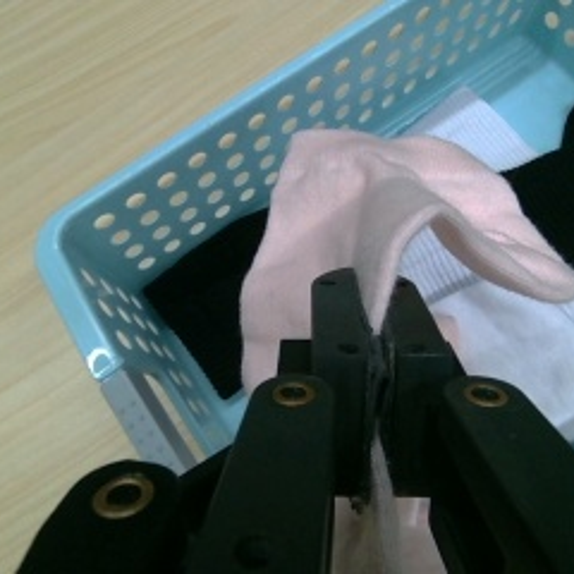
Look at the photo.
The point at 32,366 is 0 millimeters above the table.
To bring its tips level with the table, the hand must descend 147 millimeters.
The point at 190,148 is 77 millimeters above the table.
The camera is 259 millimeters above the table.
